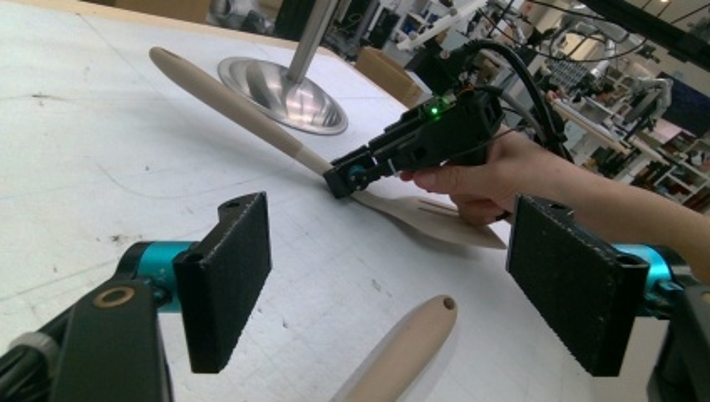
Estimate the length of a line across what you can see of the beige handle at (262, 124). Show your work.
True span ≈ 14.7 cm
Edge pixels: (149, 51), (328, 168)
Span in pixels = √((328 − 149)² + (168 − 51)²) = 214 px
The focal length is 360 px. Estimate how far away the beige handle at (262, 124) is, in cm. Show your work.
Depth = focal length × true span ÷ span in pixels = 360 × 14.7 ÷ 214 = 24.7 cm
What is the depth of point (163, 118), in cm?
25.9
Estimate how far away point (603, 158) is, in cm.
416.2
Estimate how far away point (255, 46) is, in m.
0.473
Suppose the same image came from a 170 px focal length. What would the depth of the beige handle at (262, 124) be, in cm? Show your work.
Depth = focal length × true span ÷ span in pixels = 170 × 14.7 ÷ 214 = 11.7 cm
